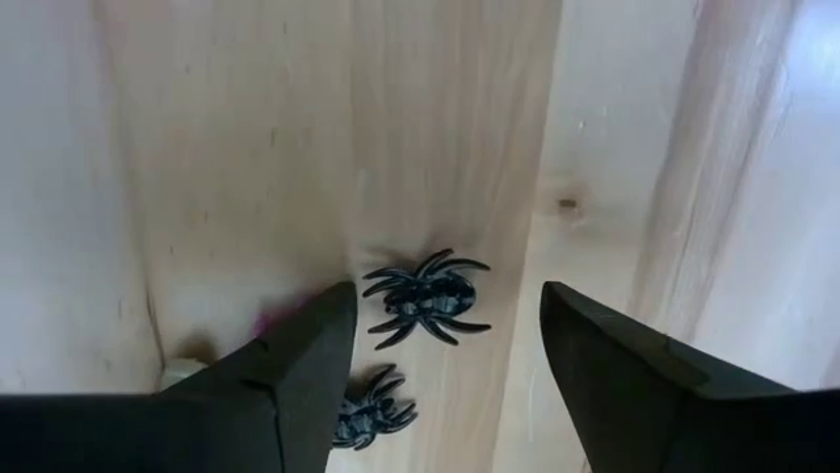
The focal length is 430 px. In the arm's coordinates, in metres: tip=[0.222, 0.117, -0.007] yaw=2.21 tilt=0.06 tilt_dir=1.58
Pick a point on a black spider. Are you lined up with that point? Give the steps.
Black spider: pixel (425, 301)
Going straight down, the gripper lands at: (457, 302)
Gap right in the image ~ -0.008 m
Gap up in the image ~ 0.001 m
Image right, in the arm's axes = (cos(yaw), sin(yaw)) = (cos(2.21), sin(2.21)) = (-0.597, 0.803)
Image up, in the arm's axes = (-sin(yaw), cos(yaw)) = (-0.803, -0.597)
Move = gap right * image right + gap up * image up = -0.008 * (-0.597, 0.803) + 0.001 * (-0.803, -0.597) = (0.004, -0.007) m
Target = tip + move = (0.222, 0.117) + (0.004, -0.007) = (0.226, 0.110) m
Length of the move = sqrt(0.004**2 + (-0.007)**2) = 0.008 m
Lined up (within 0.02 m)? 0.008 < 0.02, so yes
